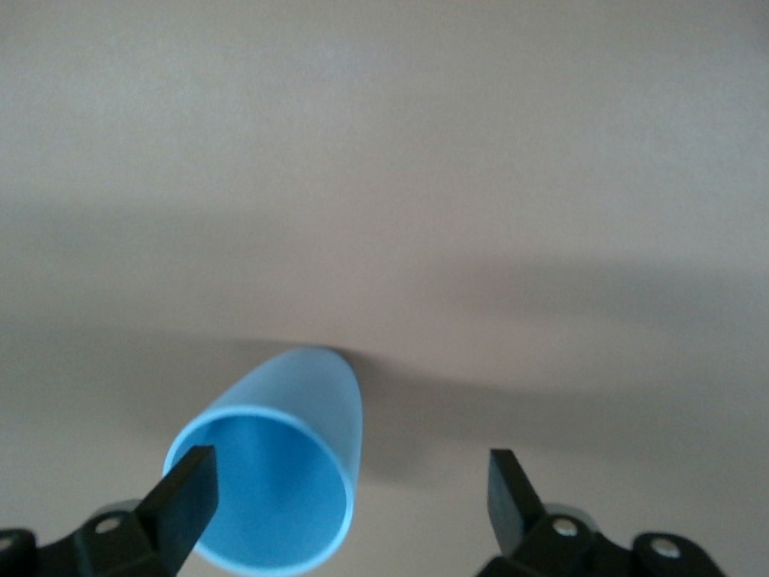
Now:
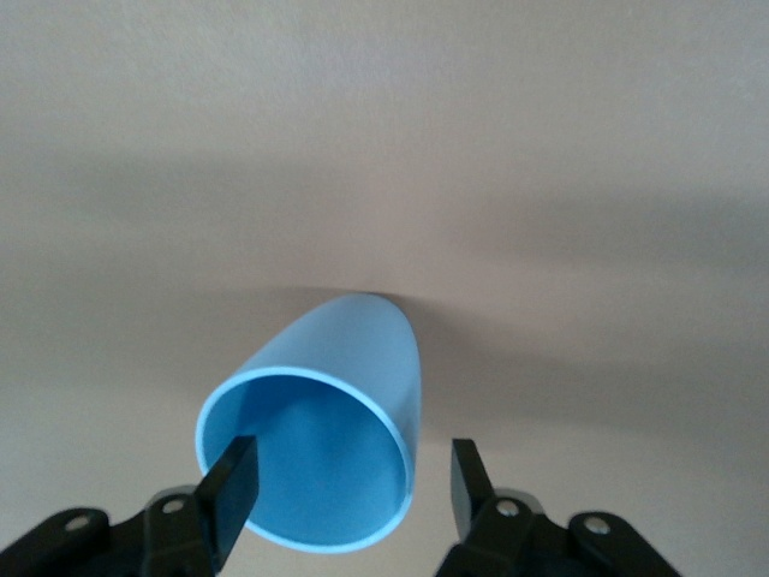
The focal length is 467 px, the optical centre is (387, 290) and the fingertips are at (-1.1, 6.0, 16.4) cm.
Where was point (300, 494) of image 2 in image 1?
[248, 521]
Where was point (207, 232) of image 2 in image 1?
[163, 285]
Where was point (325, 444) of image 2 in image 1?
[275, 478]
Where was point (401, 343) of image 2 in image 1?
[349, 392]
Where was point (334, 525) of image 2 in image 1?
[277, 550]
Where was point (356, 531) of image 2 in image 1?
[297, 556]
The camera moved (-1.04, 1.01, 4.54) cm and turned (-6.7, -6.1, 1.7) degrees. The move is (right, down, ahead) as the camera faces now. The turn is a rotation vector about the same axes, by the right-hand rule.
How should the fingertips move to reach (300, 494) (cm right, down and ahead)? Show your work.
In image 1: (248, 521)
Lens distortion: too large to triangulate
Estimated depth ≈ 16.8 cm
Right of the camera = (x - centre x) · depth / focal length = (300 - 387) · 16.8 / 467 = -3.1 cm
Down from the camera = (y - centre y) · depth / focal length = (494 - 290) · 16.8 / 467 = 7.3 cm
Offset = (right, down, depth) - fingertips = (-3.1, 7.3, 16.8) - (-1.1, 6.0, 16.4) = (-2.0, 1.3, 0.4) cm
Between the fingers? maybe
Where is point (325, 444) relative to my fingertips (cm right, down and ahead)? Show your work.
In image 1: (275, 478)
Lens distortion: too large to triangulate
Estimated depth ≈ 19.4 cm
Right of the camera = (x - centre x) · depth / focal length = (325 - 387) · 19.4 / 467 = -2.6 cm
Down from the camera = (y - centre y) · depth / focal length = (444 - 290) · 19.4 / 467 = 6.4 cm
Offset = (right, down, depth) - fingertips = (-2.6, 6.4, 19.4) - (-1.1, 6.0, 16.4) = (-1.5, 0.4, 3.0) cm
Between the fingers? no
